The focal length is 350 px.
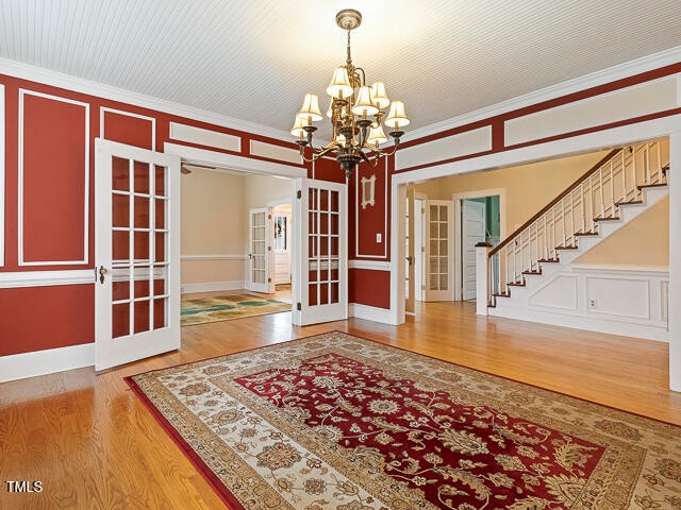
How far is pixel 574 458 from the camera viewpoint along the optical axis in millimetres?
1862

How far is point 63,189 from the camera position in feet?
10.6

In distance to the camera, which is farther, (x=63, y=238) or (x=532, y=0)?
(x=63, y=238)

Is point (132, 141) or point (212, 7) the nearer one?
point (212, 7)

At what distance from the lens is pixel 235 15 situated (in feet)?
7.73

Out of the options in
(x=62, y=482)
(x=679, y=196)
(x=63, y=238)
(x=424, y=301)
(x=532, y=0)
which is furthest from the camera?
(x=424, y=301)

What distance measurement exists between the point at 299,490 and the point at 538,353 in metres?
3.14

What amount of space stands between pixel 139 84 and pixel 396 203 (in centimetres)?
336

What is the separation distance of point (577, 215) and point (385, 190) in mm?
3133

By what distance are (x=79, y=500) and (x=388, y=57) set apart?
11.4 ft

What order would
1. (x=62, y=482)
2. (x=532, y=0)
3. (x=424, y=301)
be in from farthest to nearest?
1. (x=424, y=301)
2. (x=532, y=0)
3. (x=62, y=482)

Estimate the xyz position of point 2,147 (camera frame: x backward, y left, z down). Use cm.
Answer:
(-293, 285, -91)

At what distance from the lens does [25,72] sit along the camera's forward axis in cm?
302

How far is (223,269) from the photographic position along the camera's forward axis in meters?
8.85

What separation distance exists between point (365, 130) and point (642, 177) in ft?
15.4

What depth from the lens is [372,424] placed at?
222cm

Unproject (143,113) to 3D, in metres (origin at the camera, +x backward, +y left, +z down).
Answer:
(-3.65, 2.07, -1.49)

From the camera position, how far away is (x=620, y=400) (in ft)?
8.44

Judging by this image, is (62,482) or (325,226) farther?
(325,226)

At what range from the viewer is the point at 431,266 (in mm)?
7383

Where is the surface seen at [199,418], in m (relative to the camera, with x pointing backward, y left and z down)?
(-2.28, 0.93, 1.07)

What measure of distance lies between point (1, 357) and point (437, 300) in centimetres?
663

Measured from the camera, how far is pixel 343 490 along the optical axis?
1.62 meters
